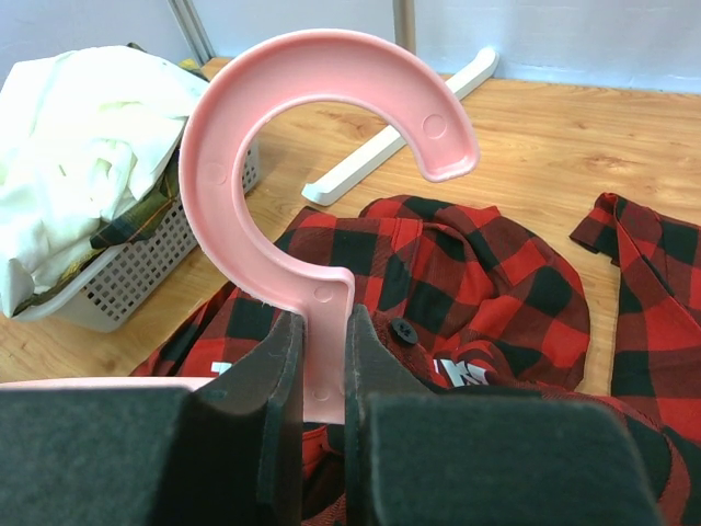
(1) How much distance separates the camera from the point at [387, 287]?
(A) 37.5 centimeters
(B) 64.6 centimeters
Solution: (A) 37.5 centimeters
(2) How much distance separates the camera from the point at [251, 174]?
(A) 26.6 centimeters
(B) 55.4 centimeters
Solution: (B) 55.4 centimeters
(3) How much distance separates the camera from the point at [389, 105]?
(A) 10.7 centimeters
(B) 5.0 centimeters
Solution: (A) 10.7 centimeters
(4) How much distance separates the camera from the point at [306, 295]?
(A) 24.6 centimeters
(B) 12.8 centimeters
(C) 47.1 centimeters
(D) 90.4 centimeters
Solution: (B) 12.8 centimeters
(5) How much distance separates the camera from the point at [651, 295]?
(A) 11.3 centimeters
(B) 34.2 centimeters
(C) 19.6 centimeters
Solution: (B) 34.2 centimeters
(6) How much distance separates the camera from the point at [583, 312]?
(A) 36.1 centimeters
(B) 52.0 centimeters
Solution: (A) 36.1 centimeters
